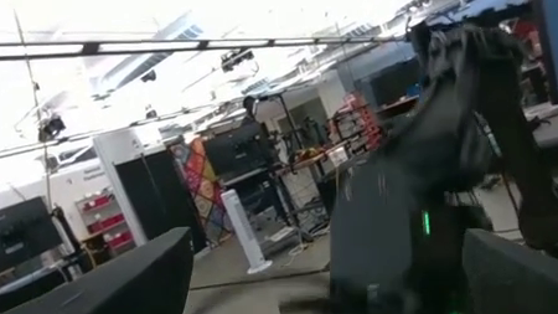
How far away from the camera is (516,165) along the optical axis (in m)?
0.514

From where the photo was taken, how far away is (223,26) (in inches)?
179.41

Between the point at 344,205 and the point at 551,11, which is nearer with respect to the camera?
the point at 344,205

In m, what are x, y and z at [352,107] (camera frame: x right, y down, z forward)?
(0.926, -0.617, 5.033)

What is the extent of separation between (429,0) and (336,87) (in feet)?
4.933

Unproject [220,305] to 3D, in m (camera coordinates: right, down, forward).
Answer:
(-0.527, 1.335, 3.558)

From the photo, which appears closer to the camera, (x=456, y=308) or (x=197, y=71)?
(x=456, y=308)

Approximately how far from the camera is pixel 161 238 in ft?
0.318

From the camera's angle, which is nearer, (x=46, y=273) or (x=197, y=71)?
(x=46, y=273)

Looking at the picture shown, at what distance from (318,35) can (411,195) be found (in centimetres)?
497.8

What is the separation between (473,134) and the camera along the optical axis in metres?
0.283

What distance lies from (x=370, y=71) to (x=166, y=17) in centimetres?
247.4

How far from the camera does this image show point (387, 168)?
0.793 ft

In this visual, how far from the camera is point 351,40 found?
5078 mm

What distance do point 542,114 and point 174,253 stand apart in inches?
49.16

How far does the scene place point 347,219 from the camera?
0.788 ft

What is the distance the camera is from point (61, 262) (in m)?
2.980

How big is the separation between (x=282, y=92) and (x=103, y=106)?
7.142 feet

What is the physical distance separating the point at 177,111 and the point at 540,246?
4960 mm

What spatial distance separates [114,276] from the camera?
0.075m

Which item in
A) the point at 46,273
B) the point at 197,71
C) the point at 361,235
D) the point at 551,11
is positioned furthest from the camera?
the point at 197,71

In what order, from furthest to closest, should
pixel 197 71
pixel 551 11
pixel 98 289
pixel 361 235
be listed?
pixel 197 71, pixel 551 11, pixel 361 235, pixel 98 289

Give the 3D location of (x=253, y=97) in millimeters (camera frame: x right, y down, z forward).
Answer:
(-326, -768, 5280)
